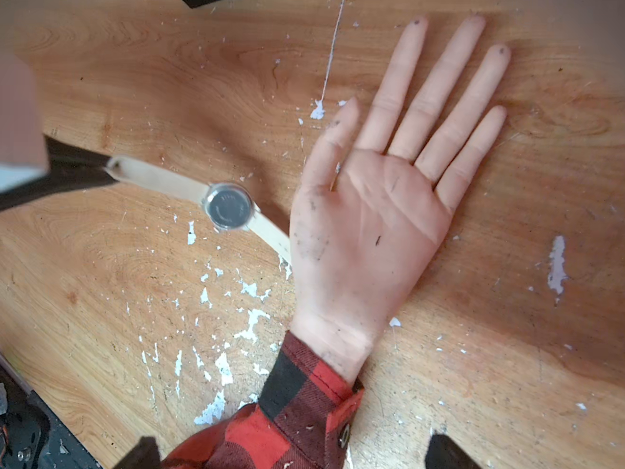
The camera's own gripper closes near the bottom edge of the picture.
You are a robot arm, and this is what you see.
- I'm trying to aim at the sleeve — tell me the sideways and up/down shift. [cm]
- left by 2.1 cm, down by 8.3 cm
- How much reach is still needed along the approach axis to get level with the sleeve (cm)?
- 5.1 cm
